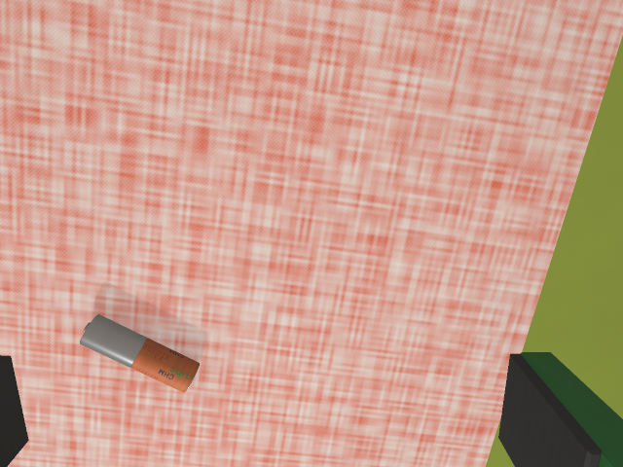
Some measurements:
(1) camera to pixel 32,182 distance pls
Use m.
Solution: 0.186 m
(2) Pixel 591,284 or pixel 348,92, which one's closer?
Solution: pixel 348,92
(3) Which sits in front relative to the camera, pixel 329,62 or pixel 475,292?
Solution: pixel 329,62
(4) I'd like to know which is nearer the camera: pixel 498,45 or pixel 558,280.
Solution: pixel 498,45
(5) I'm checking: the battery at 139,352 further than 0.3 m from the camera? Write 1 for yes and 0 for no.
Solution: 0
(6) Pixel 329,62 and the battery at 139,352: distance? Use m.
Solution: 0.145 m
